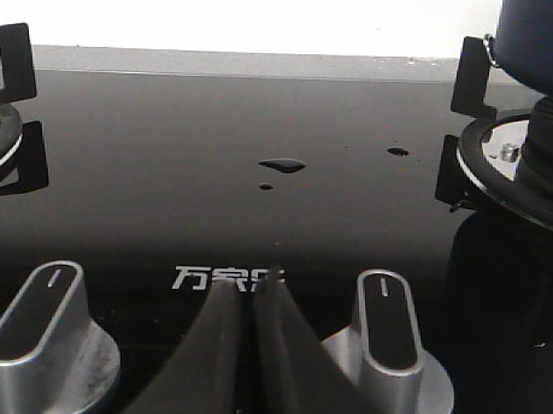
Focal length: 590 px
Tell me which of the spot at (172, 296) and the spot at (519, 218) is more distant from the lens.
Options: the spot at (172, 296) | the spot at (519, 218)
the spot at (519, 218)
distance from camera to the spot at (476, 177)?
Options: 55.5 centimetres | 95.7 centimetres | 32.2 centimetres
32.2 centimetres
Find the distance between the spot at (153, 323) and the camera.
Options: 22.4 centimetres | 11.4 centimetres | 16.0 centimetres
22.4 centimetres
camera to the spot at (146, 31) distance pls
Options: 85.6 centimetres | 55.0 centimetres
55.0 centimetres
